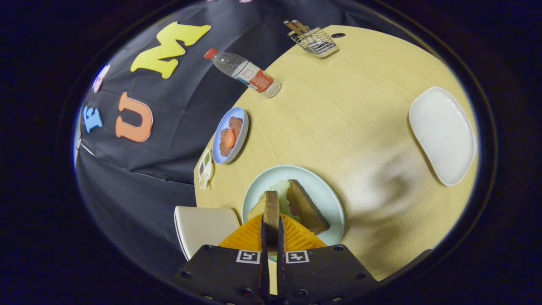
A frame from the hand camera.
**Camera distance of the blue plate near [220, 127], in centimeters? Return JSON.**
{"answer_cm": 48.5}

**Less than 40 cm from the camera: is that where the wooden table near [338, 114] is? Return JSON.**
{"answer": true}

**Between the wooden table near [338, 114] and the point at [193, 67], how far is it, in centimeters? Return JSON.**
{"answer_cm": 63.3}

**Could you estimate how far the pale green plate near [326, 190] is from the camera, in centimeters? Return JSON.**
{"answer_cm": 17.4}

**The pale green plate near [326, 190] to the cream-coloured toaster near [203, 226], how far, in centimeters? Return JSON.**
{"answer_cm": 24.1}

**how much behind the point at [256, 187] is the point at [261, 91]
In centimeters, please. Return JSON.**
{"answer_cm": 5.8}

